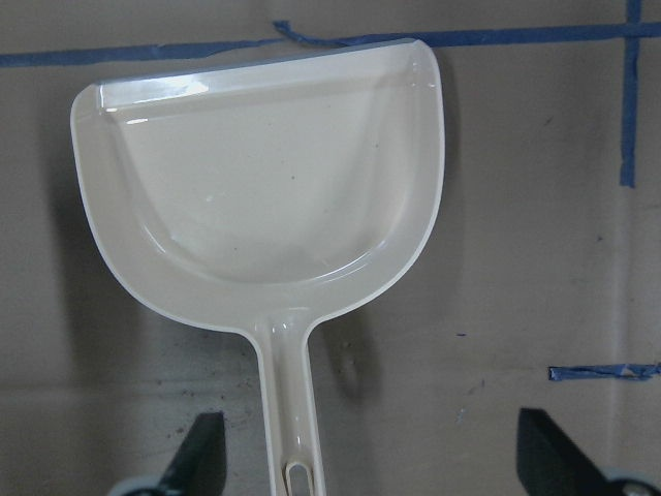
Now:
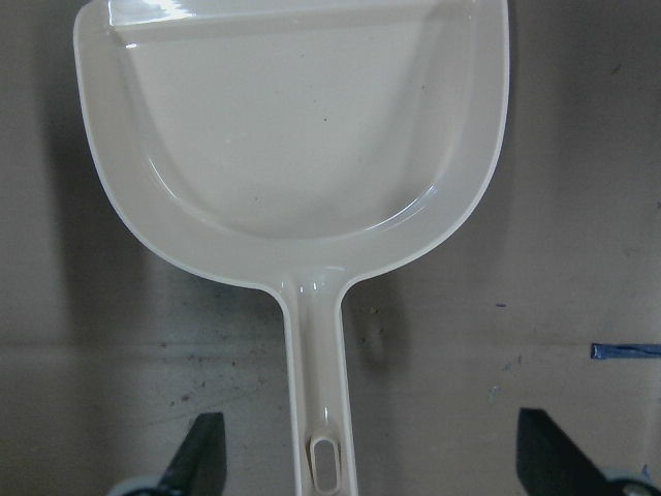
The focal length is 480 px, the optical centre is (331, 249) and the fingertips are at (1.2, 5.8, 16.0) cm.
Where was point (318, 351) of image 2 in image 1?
[289, 385]
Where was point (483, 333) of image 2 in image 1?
[447, 360]
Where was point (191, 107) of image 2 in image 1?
[175, 173]
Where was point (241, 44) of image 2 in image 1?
[216, 117]
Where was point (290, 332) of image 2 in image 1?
[263, 368]
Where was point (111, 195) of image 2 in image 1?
[104, 253]
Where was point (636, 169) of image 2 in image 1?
[575, 208]
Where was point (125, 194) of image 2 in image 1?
[117, 252]
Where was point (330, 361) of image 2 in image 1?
[300, 393]
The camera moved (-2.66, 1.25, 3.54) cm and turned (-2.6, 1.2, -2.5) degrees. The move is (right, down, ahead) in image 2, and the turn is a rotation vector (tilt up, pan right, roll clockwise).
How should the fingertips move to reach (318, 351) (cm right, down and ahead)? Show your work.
Match in image 1: (289, 385)
Lens distortion: small
With the camera's turn undone = (289, 385) rotated by (2.6, -1.2, 2.5) degrees = (274, 360)
Parallax in x = 274 - 318 = -44 px
Pixels from centre = 274 - 331 = -57 px
Depth = (focal length × move right - pixels from centre × move ahead) / parallax = (480 × (-2.66) - (-57) × 3.54) / (-44) = (-1276.8 - (-201.78)) / (-44) = -1075.02 / (-44) = 24.4 cm
Right of the camera = (x - centre x) × depth / focal length = (318 - 331) × 24.4 / 480 = -0.7 cm
Down from the camera = (y - centre y) × depth / focal length = (351 - 249) × 24.4 / 480 = 5.2 cm
From the fingertips = (right, down, depth) - fingertips = (-0.7, 5.2, 24.4) - (1.2, 5.8, 16.0) = (-1.9, -0.6, 8.4) cm
Between the fingers? no
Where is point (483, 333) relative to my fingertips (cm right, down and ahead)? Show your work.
Match in image 1: (447, 360)
Lens distortion: small
With the camera's turn undone = (447, 360) rotated by (2.6, -1.2, 2.5) degrees = (431, 341)
Parallax in x = 431 - 483 = -52 px
Pixels from centre = 431 - 331 = 100 px
Depth = (focal length × move right - pixels from centre × move ahead) / parallax = (480 × (-2.66) - 100 × 3.54) / (-52) = (-1276.8 - 354) / (-52) = -1630.8 / (-52) = 31.4 cm
Right of the camera = (x - centre x) × depth / focal length = (483 - 331) × 31.4 / 480 = 9.9 cm
Down from the camera = (y - centre y) × depth / focal length = (333 - 249) × 31.4 / 480 = 5.5 cm
From the fingertips = (right, down, depth) - fingertips = (9.9, 5.5, 31.4) - (1.2, 5.8, 16.0) = (8.7, -0.3, 15.4) cm
Between the fingers? no
